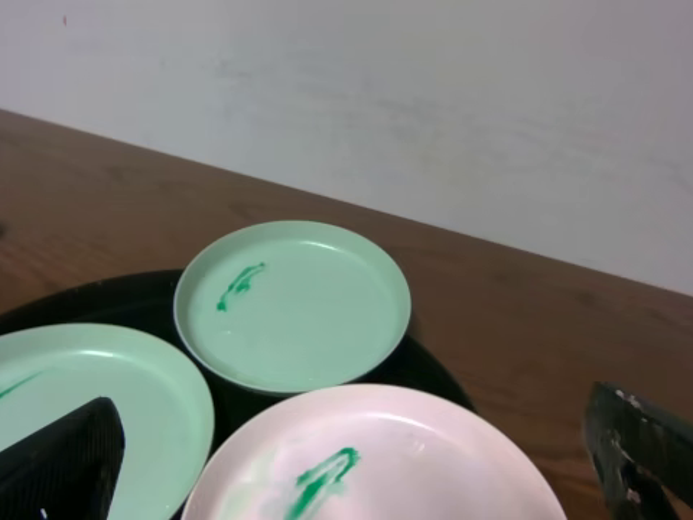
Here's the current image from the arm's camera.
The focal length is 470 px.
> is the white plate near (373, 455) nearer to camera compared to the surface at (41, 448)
No
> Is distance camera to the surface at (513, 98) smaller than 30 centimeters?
No
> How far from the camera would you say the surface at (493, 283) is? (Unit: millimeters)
About 510 millimeters from the camera.
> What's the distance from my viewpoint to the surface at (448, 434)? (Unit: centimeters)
29.0 centimeters.
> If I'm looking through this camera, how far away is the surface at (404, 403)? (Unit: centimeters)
30.0 centimeters from the camera.
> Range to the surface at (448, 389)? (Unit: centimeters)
Maybe 34.7 centimeters.
